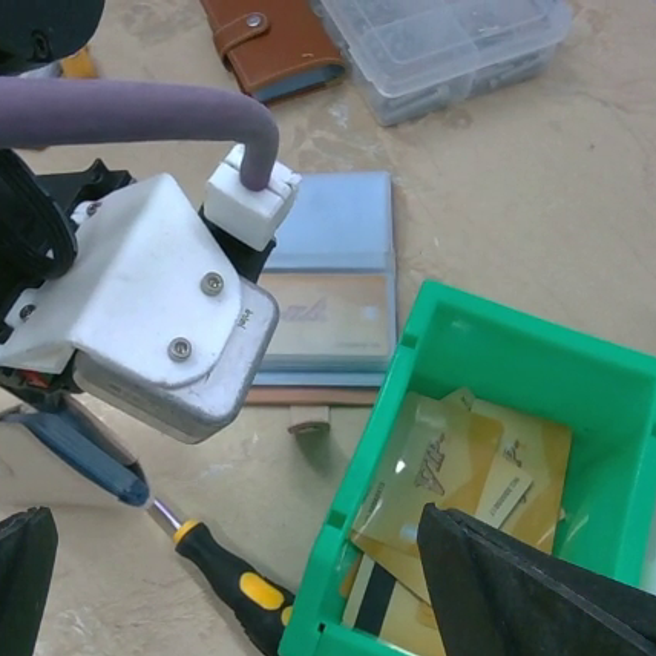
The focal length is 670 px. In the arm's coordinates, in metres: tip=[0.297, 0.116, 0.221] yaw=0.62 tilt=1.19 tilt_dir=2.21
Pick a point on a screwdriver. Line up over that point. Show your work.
Screwdriver: pixel (259, 598)
Where the gripper would land: (269, 575)
Error right in the image ≈ -0.005 m
Error up in the image ≈ -0.012 m
Image right, in the arm's axes = (cos(yaw), sin(yaw)) = (cos(0.62), sin(0.62)) = (0.814, 0.581)
Image up, in the arm's axes = (-sin(yaw), cos(yaw)) = (-0.581, 0.814)
Move = error right × image right + error up × image up = -0.005 × (0.814, 0.581) + (-0.012) × (-0.581, 0.814) = (0.003, -0.013) m
New position = tip + move = (0.297, 0.116) + (0.003, -0.013) = (0.300, 0.103) m
Distance to move = √(0.003² + (-0.013)²) = 0.013 m
Lined up before the move (within 0.02 m)? 0.013 < 0.02, so yes
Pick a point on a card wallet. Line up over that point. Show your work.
Card wallet: pixel (276, 49)
Where the gripper would land: (269, 575)
Error right in the image ≈ 0.011 m
Error up in the image ≈ 0.346 m
Image right, in the arm's axes = (cos(yaw), sin(yaw)) = (cos(0.62), sin(0.62)) = (0.814, 0.581)
Image up, in the arm's axes = (-sin(yaw), cos(yaw)) = (-0.581, 0.814)
Move = error right × image right + error up × image up = 0.011 × (0.814, 0.581) + 0.346 × (-0.581, 0.814) = (-0.192, 0.288) m
New position = tip + move = (0.297, 0.116) + (-0.192, 0.288) = (0.105, 0.404) m
Distance to move = √((-0.192)² + 0.288²) = 0.346 m
Lined up before the move (within 0.02 m)? 0.346 ≥ 0.02, so no
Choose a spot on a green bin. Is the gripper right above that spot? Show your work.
Green bin: pixel (534, 367)
Where the gripper would land: (269, 575)
Error right in the image ≈ 0.130 m
Error up in the image ≈ 0.091 m
Image right, in the arm's axes = (cos(yaw), sin(yaw)) = (cos(0.62), sin(0.62)) = (0.814, 0.581)
Image up, in the arm's axes = (-sin(yaw), cos(yaw)) = (-0.581, 0.814)
Move = error right × image right + error up × image up = 0.130 × (0.814, 0.581) + 0.091 × (-0.581, 0.814) = (0.053, 0.150) m
New position = tip + move = (0.297, 0.116) + (0.053, 0.150) = (0.350, 0.266) m
Distance to move = √(0.053² + 0.150²) = 0.159 m
Lined up (within 0.02 m)? 0.159 ≥ 0.02, so no
